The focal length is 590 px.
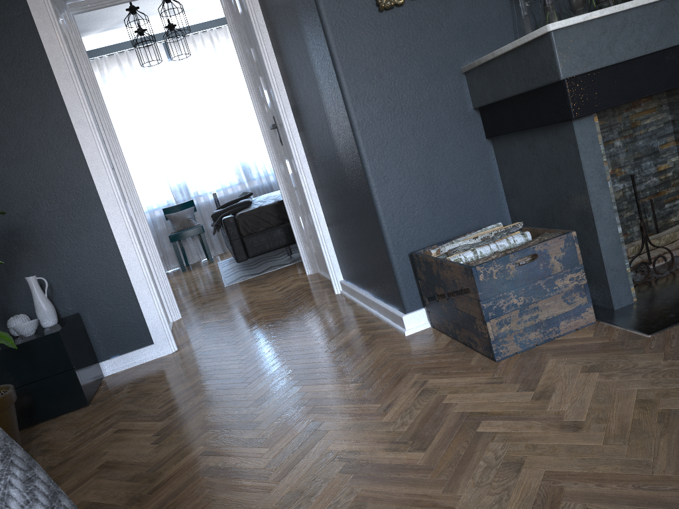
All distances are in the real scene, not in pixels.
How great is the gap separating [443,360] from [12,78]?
2603 millimetres

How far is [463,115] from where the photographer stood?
240cm

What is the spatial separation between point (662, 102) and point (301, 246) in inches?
101

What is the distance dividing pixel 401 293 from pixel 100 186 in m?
1.77

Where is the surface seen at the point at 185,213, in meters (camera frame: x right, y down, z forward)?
(-1.94, -0.63, 7.40)

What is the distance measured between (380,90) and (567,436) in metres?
1.48

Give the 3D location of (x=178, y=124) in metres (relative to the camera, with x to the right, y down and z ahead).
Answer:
(-2.06, -1.77, 7.51)

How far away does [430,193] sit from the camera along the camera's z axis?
7.89 feet

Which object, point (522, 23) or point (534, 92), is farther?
point (522, 23)

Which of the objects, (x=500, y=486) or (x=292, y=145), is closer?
(x=500, y=486)

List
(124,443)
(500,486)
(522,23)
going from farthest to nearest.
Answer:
1. (522,23)
2. (124,443)
3. (500,486)

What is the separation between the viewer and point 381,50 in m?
2.29

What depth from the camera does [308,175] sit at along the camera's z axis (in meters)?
3.38

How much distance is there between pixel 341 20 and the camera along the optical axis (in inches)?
88.5

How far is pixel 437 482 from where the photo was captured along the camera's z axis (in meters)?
1.35

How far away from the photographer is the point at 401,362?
2146mm

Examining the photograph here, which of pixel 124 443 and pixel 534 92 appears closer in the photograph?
pixel 534 92

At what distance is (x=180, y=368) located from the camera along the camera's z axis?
9.70 feet

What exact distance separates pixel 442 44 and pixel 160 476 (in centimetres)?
189

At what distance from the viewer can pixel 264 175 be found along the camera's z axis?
782 cm

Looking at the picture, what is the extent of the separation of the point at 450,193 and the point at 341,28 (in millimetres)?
782

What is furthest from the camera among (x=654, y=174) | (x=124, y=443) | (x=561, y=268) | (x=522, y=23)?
(x=654, y=174)

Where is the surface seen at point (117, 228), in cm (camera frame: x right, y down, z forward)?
(-120, -19, 317)
